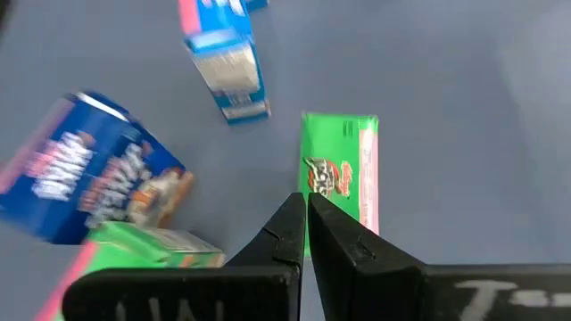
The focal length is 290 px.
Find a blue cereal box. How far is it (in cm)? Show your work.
Location: (92, 173)
Edges: (48, 240), (140, 125)
Apparent size = √((140 - 48)² + (240 - 125)²) = 147 px
True size ≈ 7.1 cm
Distance = focal length · true size / apparent size = 290 · 7.1 / 147 = 14.0 cm
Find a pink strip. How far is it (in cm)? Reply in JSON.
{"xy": [86, 259], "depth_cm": 12.9}
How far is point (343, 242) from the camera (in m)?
0.068
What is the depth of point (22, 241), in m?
0.250
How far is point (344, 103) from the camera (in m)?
0.286
